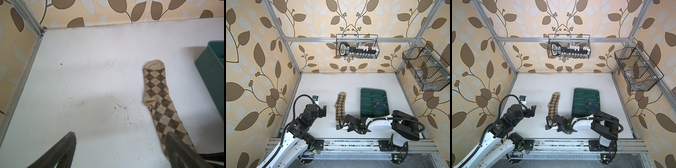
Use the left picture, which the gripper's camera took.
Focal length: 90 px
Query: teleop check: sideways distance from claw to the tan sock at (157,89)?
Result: 12.9 cm to the right.
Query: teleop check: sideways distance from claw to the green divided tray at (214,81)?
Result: 31.2 cm to the right.
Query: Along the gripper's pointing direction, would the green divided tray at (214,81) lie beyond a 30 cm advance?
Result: No.
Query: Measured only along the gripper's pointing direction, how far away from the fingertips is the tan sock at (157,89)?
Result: 21.9 cm.
